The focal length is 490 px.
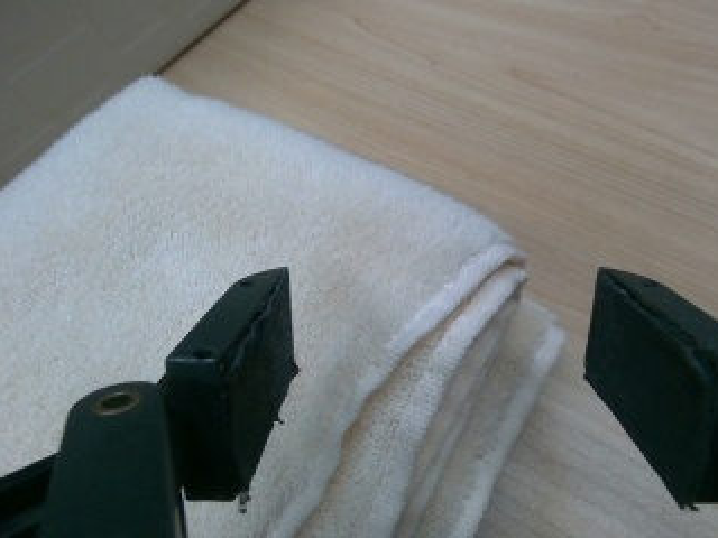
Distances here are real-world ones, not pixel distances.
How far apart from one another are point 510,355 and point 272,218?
0.241 ft

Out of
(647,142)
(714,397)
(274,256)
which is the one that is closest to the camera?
(714,397)

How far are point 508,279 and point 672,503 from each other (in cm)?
8.0

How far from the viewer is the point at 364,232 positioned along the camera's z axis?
0.394 ft

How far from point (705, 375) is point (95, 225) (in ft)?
0.468

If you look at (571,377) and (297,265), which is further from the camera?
(571,377)

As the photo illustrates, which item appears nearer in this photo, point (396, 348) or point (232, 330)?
point (232, 330)

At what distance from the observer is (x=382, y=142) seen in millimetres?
209

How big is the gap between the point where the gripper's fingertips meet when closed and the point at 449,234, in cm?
1.5

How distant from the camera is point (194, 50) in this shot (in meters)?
0.265

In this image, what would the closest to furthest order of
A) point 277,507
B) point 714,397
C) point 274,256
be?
point 714,397, point 277,507, point 274,256

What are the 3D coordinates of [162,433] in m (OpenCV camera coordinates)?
(-0.023, 0.020, 0.060)

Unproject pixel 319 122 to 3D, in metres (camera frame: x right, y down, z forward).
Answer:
(-0.017, -0.066, 0.221)

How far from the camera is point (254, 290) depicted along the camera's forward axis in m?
0.087

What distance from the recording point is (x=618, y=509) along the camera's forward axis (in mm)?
126

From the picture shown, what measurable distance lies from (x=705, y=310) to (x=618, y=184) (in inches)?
2.19

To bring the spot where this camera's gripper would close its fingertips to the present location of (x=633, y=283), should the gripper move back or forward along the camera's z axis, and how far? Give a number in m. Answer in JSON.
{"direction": "back", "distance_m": 0.028}

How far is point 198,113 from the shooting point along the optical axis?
0.150 metres

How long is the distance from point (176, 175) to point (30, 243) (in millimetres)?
41

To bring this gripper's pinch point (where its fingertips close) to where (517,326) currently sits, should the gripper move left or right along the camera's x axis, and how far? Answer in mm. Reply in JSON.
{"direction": "right", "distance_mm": 26}

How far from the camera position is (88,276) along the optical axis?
13.3 cm

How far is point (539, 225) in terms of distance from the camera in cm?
17.5

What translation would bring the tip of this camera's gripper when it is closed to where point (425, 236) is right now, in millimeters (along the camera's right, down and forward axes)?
(-2, -14, 3)

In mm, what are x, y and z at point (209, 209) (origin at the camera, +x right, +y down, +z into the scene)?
(-40, -16, 137)

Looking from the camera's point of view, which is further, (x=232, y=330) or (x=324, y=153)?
(x=324, y=153)

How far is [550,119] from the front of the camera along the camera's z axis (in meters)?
0.199

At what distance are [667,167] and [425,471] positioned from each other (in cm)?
15.0
